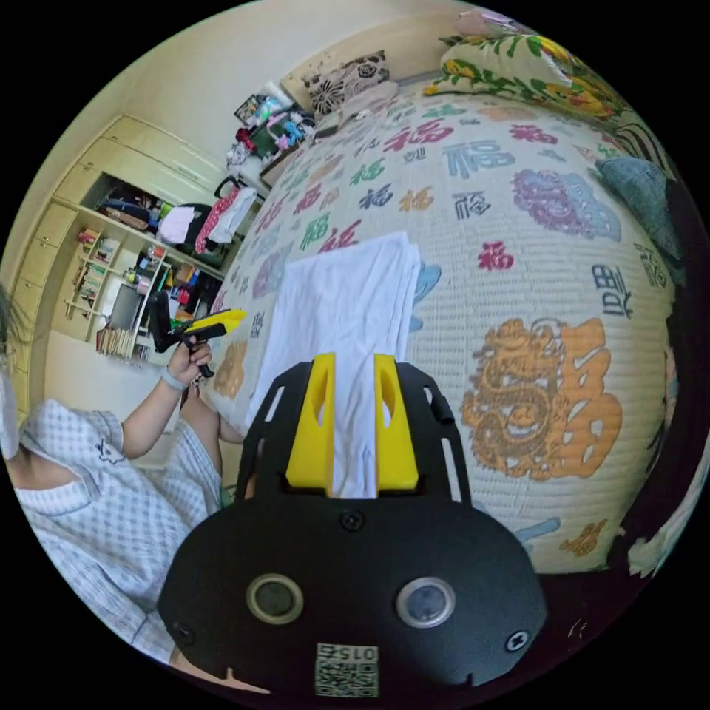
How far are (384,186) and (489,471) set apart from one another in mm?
514

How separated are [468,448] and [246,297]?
2.175 ft

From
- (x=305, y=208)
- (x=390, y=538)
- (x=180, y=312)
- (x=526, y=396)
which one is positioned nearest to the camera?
(x=390, y=538)

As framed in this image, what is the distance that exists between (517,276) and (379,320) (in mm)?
185

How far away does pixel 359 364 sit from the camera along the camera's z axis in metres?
0.279

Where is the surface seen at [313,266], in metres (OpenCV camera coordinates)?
(-0.087, -0.190, 0.391)

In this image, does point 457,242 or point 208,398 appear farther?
point 208,398

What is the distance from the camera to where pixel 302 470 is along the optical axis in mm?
61

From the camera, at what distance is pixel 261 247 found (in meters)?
0.634

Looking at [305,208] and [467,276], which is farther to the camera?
[305,208]

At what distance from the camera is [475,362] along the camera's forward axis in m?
0.201

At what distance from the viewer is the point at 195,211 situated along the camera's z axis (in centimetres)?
116.6

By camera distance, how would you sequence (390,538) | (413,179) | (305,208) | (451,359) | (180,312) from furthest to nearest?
(180,312) > (305,208) > (413,179) > (451,359) > (390,538)

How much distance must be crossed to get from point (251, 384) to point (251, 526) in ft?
1.484

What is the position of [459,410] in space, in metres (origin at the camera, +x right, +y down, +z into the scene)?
(0.108, 0.052, 0.200)

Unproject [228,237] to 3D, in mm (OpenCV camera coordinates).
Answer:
(-865, -834, 1101)

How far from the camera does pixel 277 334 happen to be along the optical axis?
0.412m

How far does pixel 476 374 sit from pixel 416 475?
0.577ft

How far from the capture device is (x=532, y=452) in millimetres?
148

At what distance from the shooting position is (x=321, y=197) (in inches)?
19.25

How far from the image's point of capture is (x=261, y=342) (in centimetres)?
45.2

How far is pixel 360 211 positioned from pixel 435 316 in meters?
0.292

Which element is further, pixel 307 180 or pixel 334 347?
pixel 307 180
